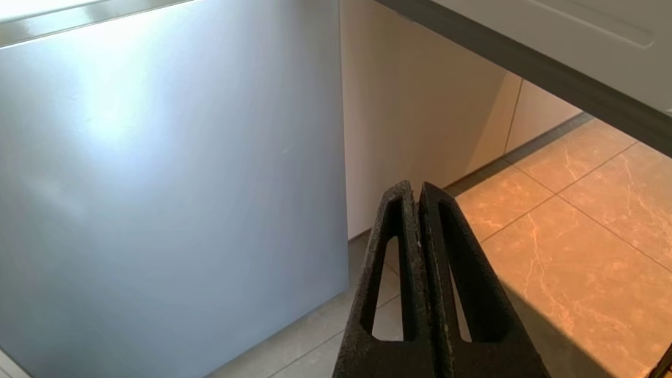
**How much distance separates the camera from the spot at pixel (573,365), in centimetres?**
~101.7 cm

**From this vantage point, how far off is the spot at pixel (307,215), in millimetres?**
~938 mm

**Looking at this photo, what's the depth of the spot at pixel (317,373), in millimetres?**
~1053 mm

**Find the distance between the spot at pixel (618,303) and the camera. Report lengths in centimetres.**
~112.7 cm

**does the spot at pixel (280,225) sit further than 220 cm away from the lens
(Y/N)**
N

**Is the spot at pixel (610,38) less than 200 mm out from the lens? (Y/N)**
N

